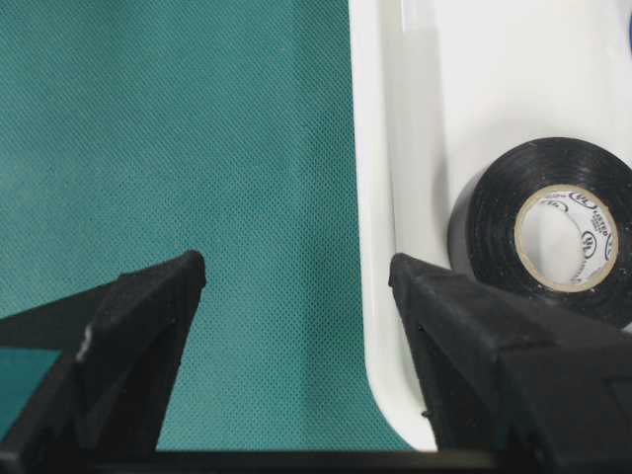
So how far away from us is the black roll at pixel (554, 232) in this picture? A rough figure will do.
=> 24 cm
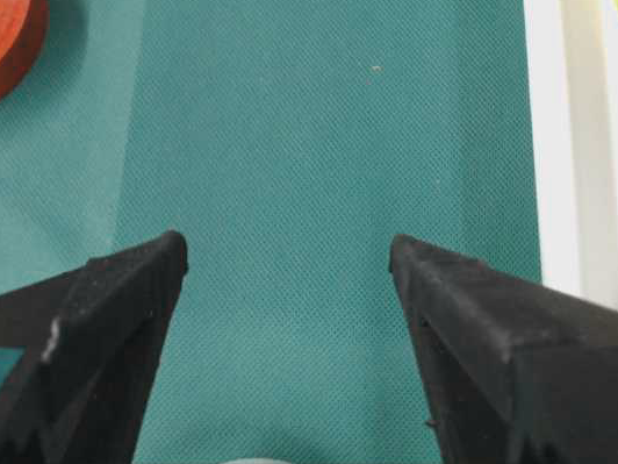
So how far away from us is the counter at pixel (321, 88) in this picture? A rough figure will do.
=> 26 cm
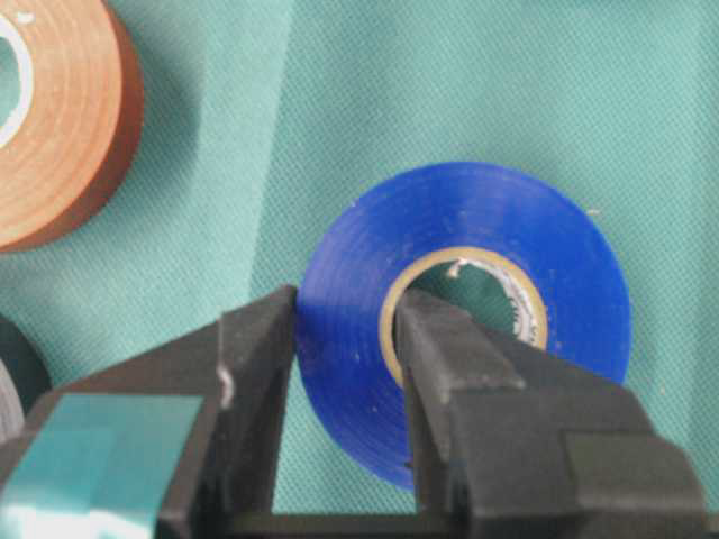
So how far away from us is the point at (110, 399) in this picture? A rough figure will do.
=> 8 cm
